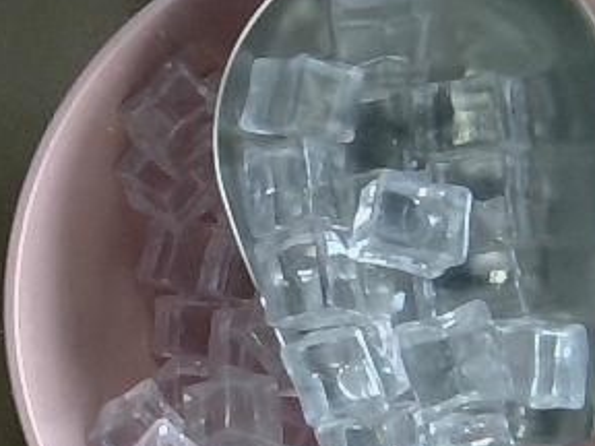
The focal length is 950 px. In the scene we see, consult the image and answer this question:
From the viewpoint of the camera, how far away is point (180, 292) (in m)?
0.310

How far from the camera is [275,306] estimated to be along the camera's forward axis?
0.250 metres

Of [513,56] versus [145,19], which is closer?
[145,19]

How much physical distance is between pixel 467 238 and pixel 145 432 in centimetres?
10.1

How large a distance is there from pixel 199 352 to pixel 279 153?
7.5 centimetres

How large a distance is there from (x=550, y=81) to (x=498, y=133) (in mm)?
18

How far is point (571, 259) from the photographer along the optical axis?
10.42 inches

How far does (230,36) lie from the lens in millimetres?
276

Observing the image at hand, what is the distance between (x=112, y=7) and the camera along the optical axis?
1.144 feet

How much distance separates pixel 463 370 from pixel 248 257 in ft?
0.207

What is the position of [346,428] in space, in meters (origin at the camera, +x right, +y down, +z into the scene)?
(0.013, 0.053, 0.249)

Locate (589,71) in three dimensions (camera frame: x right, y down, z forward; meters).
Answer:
(0.070, -0.037, 0.251)

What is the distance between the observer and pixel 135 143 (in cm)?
28.3

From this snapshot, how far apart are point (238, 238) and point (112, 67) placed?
0.055 meters

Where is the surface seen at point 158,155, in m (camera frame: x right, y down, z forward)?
(-0.040, -0.020, 0.276)

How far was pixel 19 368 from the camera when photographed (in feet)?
0.725

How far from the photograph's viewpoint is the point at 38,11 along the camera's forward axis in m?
0.343

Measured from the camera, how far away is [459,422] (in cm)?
25.3

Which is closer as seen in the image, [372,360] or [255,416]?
[372,360]

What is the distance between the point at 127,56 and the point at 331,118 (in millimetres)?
56
